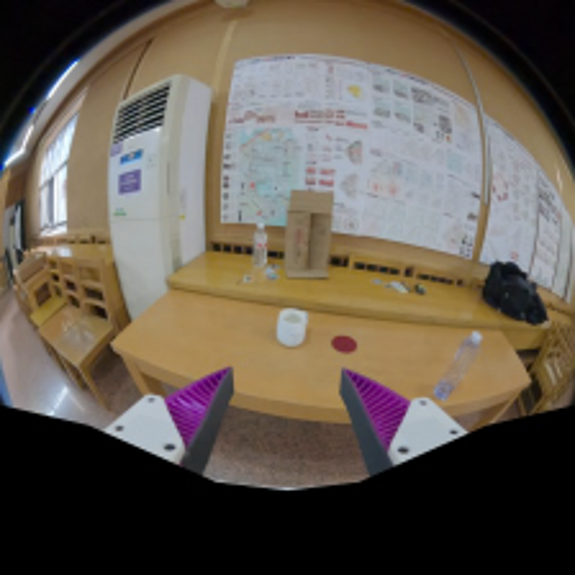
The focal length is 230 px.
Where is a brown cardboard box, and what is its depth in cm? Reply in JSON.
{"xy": [309, 232], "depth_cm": 111.0}
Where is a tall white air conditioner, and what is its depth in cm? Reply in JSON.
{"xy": [157, 193], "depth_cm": 85.4}
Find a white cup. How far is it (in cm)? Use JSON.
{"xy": [291, 324], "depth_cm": 66.4}
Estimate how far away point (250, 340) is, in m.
0.721
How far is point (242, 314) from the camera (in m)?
0.851
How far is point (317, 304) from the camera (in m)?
0.894
